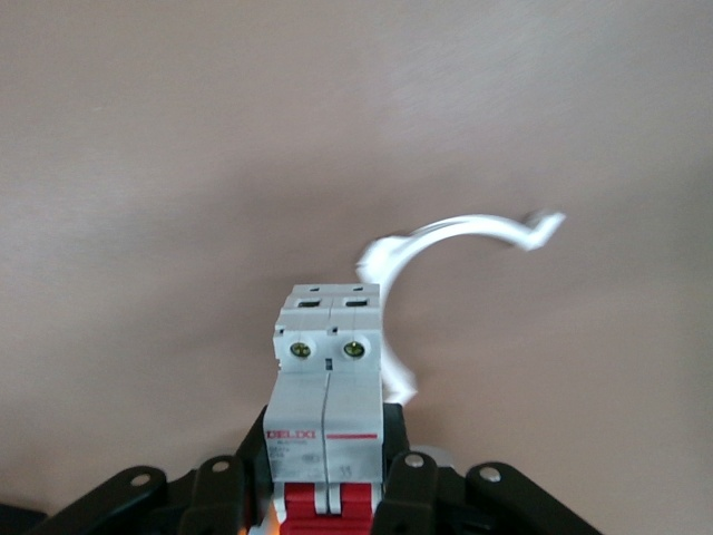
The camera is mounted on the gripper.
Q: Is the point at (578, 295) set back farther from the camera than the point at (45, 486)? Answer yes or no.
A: no
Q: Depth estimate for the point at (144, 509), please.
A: 102 mm
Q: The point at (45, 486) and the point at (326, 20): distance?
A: 387 mm
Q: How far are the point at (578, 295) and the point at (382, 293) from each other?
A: 120 mm
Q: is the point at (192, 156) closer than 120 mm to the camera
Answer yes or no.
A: no
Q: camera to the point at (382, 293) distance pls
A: 254 mm
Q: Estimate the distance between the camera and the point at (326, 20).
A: 222 mm
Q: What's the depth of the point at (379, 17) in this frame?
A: 220 mm
